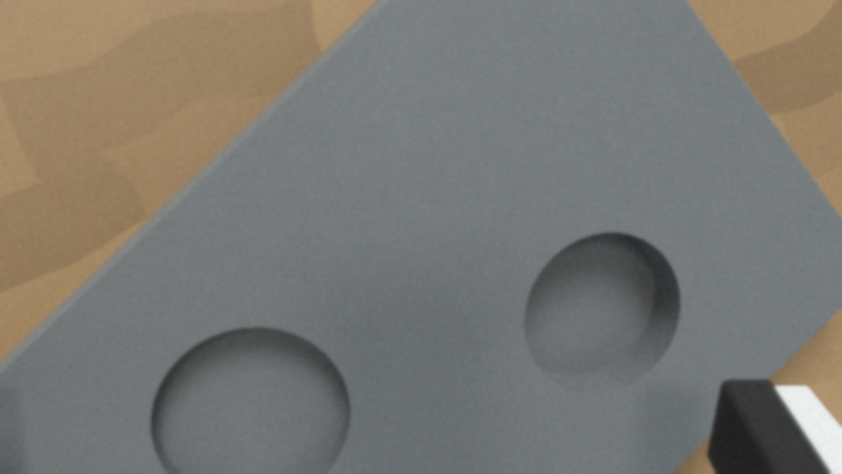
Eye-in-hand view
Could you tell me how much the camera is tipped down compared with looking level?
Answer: about 72 degrees
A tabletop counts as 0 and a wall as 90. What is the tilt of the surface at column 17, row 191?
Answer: about 0 degrees
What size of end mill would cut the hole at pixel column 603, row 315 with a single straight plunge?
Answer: about 1 inch
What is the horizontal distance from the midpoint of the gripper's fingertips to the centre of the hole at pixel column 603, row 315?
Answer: about 2 inches
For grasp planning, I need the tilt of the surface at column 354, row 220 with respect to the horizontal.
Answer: about 0 degrees
